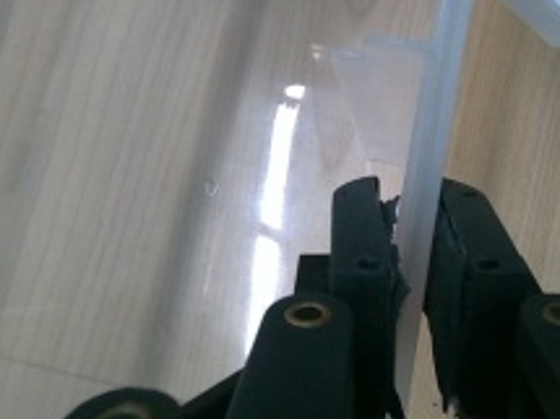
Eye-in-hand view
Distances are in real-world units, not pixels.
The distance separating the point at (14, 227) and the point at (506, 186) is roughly 172 mm.
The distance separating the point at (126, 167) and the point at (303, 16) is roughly 83 mm.
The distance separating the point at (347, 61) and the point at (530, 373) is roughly 147 mm.
